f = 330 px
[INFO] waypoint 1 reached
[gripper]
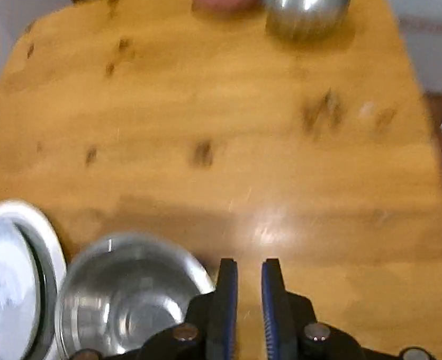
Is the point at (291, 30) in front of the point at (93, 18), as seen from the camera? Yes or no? Yes.
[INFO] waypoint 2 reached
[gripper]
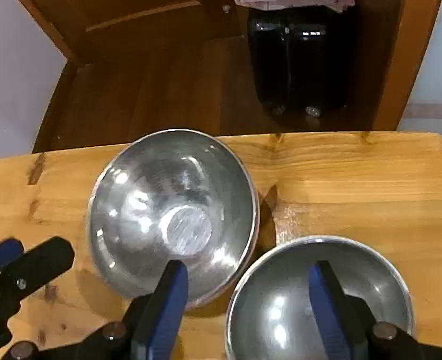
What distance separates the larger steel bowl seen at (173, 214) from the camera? 237 mm.
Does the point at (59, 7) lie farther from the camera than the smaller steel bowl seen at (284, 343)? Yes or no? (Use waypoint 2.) Yes.
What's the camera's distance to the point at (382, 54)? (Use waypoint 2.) 487 mm.
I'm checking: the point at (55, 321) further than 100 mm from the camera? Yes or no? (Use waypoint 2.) Yes.
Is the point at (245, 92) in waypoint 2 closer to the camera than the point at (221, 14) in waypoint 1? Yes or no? No.
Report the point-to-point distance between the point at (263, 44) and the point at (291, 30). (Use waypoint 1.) 43 mm.
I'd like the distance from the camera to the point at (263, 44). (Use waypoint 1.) 368 mm.
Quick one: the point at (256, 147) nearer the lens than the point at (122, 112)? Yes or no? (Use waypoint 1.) Yes.
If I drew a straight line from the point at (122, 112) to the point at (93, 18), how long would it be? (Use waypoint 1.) 244 mm.
